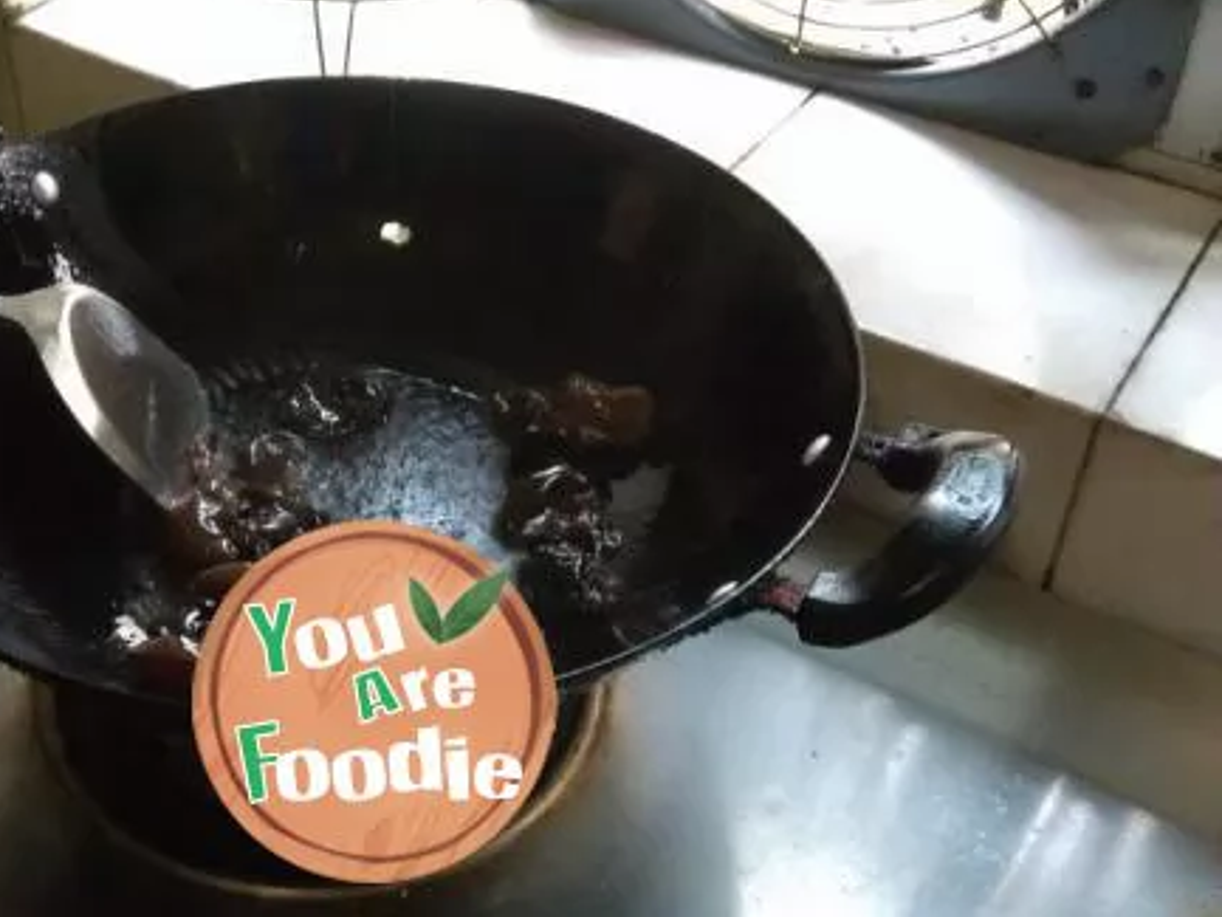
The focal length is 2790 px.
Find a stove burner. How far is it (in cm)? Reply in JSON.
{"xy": [184, 805], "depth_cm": 93.8}
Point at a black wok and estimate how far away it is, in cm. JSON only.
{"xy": [345, 292], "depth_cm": 107.5}
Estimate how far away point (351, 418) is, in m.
1.044
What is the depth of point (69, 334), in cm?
97.7
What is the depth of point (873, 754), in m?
0.979
